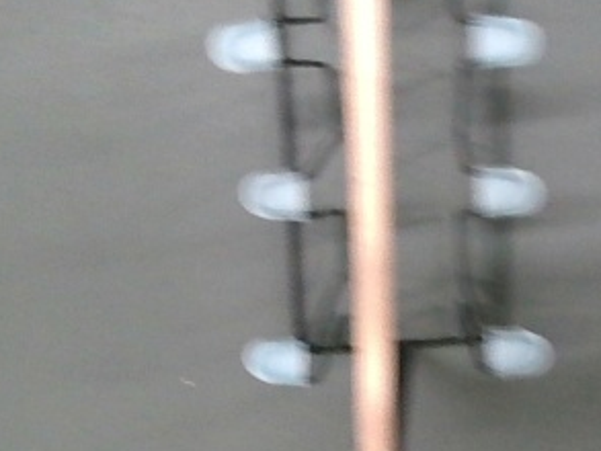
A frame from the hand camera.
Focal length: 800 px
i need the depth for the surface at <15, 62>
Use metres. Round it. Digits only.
0.52
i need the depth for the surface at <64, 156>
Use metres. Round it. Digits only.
0.52
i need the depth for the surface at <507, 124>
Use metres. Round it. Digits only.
0.48
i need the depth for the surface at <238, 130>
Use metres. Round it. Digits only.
0.50
